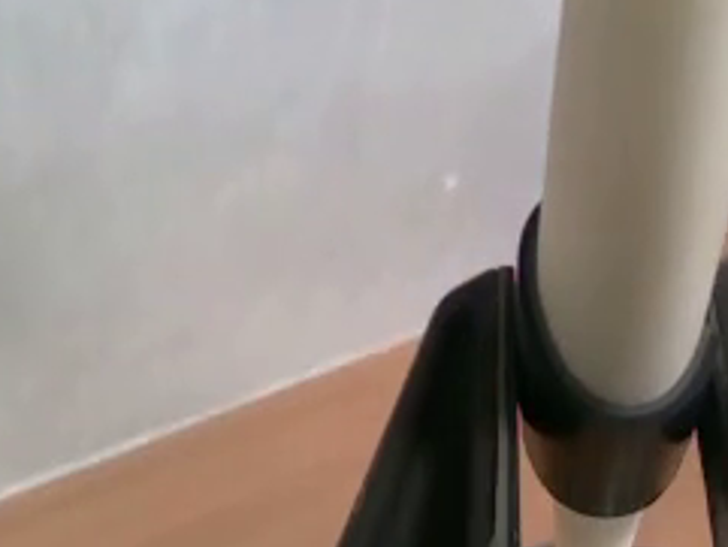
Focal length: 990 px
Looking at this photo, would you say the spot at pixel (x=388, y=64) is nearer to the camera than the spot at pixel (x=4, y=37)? No
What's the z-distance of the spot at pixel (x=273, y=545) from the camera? Looks like 0.583 metres.
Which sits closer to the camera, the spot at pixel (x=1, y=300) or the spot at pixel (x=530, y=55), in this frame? The closer one is the spot at pixel (x=1, y=300).
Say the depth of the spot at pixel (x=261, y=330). Estimated at 0.710 metres.
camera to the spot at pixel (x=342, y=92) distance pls 0.660 metres or so.
